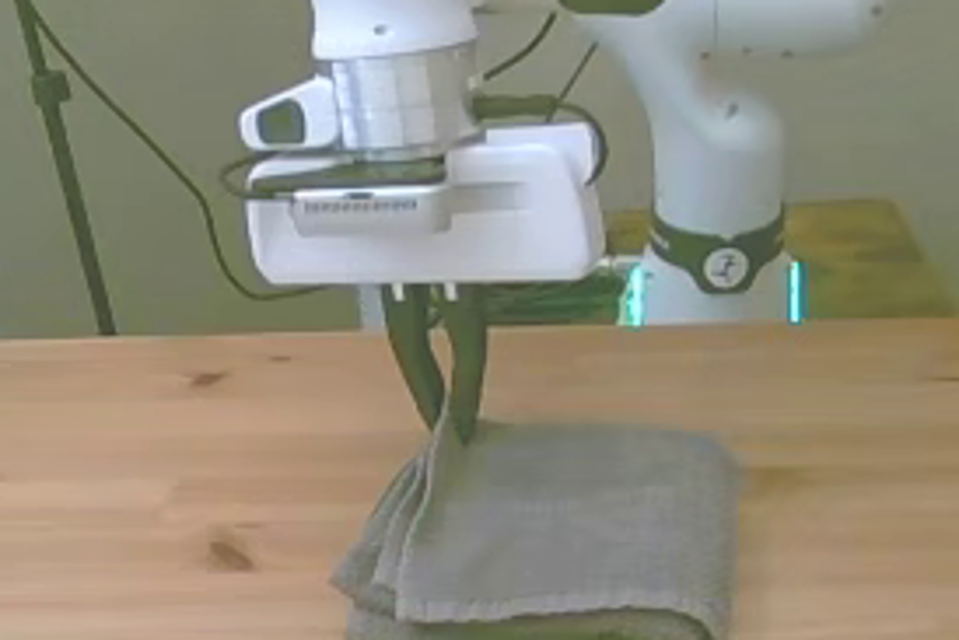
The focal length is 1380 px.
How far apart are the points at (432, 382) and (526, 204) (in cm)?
13.7
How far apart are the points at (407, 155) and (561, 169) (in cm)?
8.1
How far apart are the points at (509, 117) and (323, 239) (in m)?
0.128
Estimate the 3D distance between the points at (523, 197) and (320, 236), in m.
0.122
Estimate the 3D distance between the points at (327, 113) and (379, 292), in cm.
11.0
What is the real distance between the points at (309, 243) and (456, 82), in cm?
13.1
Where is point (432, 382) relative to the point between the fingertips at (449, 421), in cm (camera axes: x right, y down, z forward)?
-1.0, -2.2, -0.4
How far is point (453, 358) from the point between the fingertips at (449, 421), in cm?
4.7
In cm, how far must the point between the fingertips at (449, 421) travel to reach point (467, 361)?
4.8
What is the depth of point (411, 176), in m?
0.722
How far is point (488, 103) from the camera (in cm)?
71.7
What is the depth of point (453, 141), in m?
0.720
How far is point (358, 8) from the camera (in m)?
0.681
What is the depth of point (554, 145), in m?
0.703
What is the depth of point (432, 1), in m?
0.686
